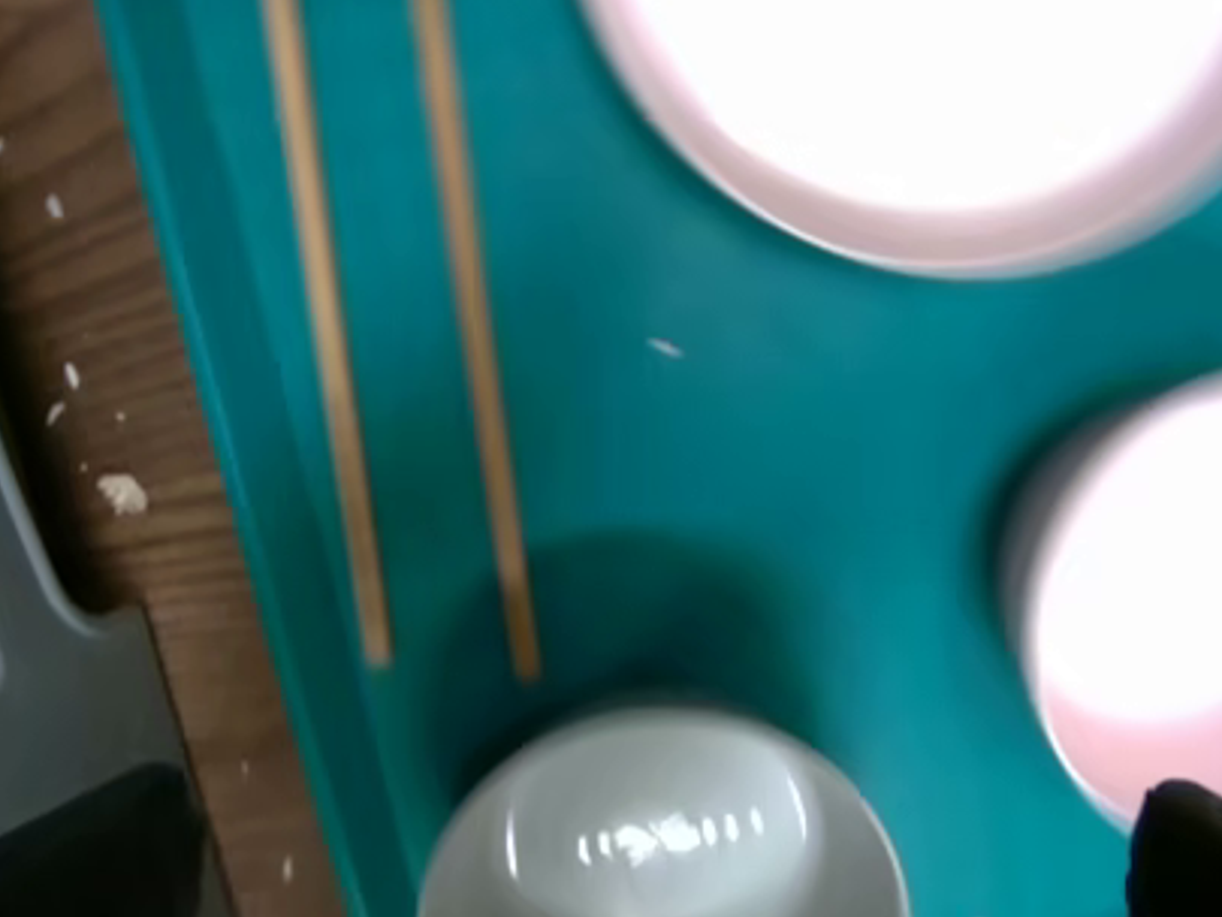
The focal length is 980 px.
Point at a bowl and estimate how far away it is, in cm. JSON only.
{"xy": [665, 879], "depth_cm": 28.3}
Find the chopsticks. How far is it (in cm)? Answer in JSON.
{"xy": [463, 288], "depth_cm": 24.8}
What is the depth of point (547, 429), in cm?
25.9
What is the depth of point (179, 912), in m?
0.09
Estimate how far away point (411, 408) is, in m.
0.26
